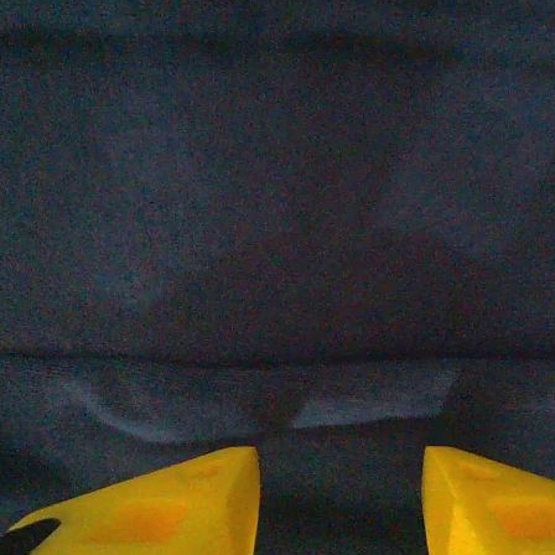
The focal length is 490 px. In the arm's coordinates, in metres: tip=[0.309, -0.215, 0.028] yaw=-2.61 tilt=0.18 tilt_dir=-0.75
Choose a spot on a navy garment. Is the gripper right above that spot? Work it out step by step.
Navy garment: pixel (327, 217)
Spot straight below the gripper: (342, 445)
Gap right in the picture ≈ -0.002 m
Gap up in the picture ≈ 0.048 m
Picture right, in the arm's axes = (cos(yaw), sin(yaw)) = (cos(-2.61), sin(-2.61)) = (-0.862, -0.507)
Picture up, in the arm's axes = (-sin(yaw), cos(yaw)) = (0.507, -0.862)
Move = gap right · picture right + gap up · picture up = -0.002 · (-0.862, -0.507) + 0.048 · (0.507, -0.862) = (0.026, -0.040) m
Goal = tip + move = (0.309, -0.215) + (0.026, -0.040) = (0.335, -0.255) m
Distance to move = √(0.026² + (-0.040)²) = 0.048 m
Lined up (within 0.02 m)? 0.048 ≥ 0.02, so no
